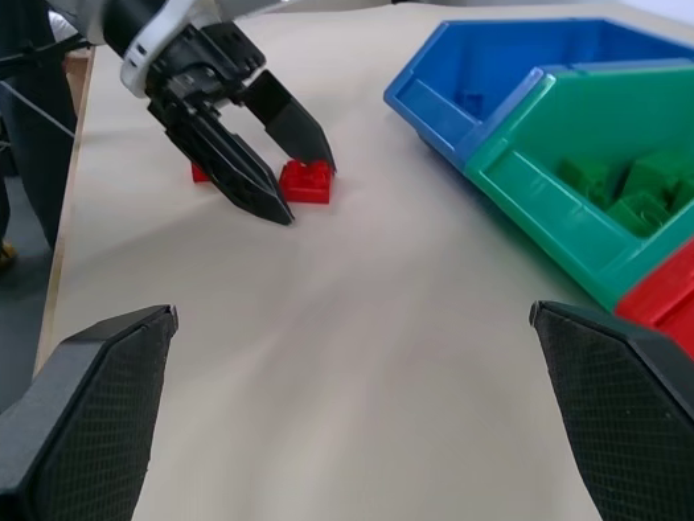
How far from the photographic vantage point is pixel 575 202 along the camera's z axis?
24.7 centimetres

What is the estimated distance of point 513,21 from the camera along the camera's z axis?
380 mm

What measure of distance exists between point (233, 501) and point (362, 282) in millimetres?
130

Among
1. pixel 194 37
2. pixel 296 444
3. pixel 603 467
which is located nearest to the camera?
pixel 603 467

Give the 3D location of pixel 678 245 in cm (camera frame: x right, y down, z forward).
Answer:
(13.1, -0.6, 20.9)

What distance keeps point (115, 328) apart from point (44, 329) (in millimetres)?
177

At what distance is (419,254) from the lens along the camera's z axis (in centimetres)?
29.3

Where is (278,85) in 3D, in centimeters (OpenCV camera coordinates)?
(-4.2, -10.8, 32.4)

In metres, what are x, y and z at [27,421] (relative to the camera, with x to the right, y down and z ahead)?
(-0.037, 0.019, 0.059)

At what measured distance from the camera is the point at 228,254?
0.286m

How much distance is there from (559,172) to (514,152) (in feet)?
0.143

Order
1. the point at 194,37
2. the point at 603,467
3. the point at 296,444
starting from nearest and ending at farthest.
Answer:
the point at 603,467 < the point at 296,444 < the point at 194,37

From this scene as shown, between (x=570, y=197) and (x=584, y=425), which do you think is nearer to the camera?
(x=584, y=425)

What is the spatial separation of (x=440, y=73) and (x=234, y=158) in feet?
0.575

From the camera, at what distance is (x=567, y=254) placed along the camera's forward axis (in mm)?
242

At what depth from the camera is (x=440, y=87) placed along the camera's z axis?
1.247 feet

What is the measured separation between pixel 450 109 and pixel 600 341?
27.4 cm

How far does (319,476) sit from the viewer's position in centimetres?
18.3

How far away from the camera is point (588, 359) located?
84 mm

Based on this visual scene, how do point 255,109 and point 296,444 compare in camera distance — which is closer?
point 296,444

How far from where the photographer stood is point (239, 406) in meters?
0.206

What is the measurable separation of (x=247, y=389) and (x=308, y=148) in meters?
0.175

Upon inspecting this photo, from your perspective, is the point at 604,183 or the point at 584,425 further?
the point at 604,183
